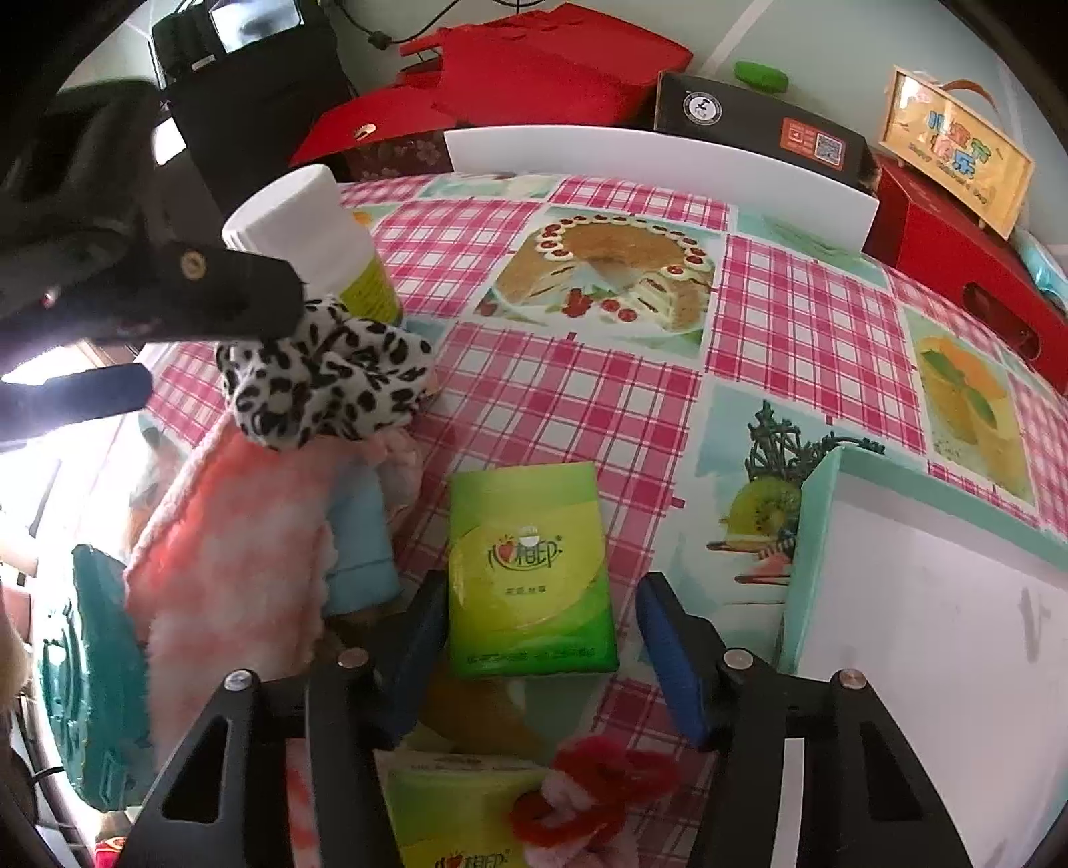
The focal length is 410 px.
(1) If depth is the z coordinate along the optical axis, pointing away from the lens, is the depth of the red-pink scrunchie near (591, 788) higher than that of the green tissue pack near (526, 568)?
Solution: no
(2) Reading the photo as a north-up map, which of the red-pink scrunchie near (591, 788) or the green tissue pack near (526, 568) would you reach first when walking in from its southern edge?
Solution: the red-pink scrunchie
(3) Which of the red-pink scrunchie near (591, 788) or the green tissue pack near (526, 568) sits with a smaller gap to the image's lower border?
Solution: the red-pink scrunchie
